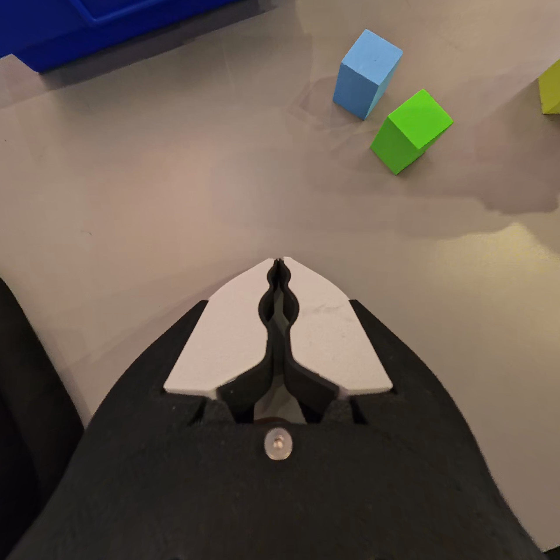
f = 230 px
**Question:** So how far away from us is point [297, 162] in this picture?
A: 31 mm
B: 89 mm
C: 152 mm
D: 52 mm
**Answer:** C

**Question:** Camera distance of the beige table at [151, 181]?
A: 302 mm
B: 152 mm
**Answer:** B

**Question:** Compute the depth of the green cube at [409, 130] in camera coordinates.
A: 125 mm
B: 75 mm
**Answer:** A

